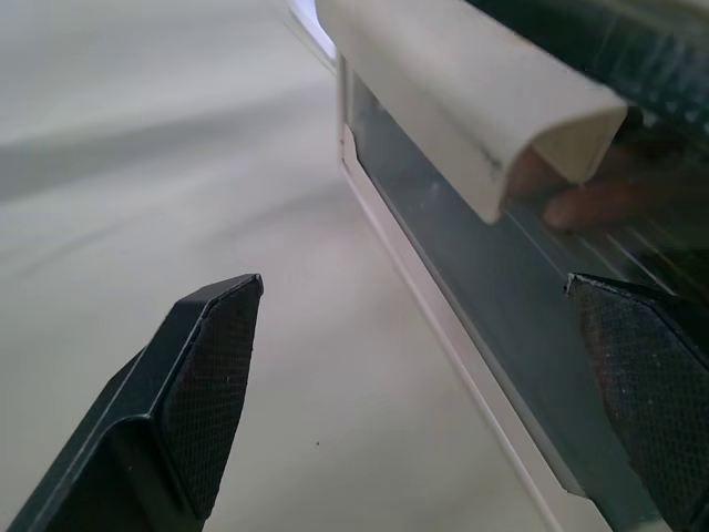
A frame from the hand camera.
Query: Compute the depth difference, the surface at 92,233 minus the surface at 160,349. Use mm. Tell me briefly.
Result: 225mm more distance.
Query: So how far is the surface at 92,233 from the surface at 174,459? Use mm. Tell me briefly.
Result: Best guess: 279mm.
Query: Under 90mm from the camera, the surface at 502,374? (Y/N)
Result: N
